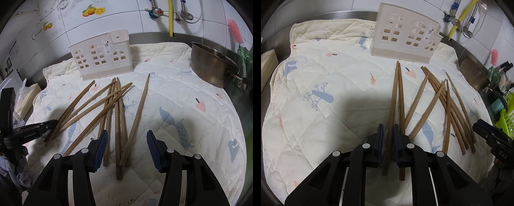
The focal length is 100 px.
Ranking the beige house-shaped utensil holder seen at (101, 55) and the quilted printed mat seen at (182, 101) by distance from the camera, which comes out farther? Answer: the beige house-shaped utensil holder
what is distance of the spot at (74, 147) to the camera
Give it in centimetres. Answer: 15.1 cm
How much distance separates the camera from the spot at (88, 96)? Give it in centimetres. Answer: 25.2 cm
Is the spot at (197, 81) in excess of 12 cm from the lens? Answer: yes
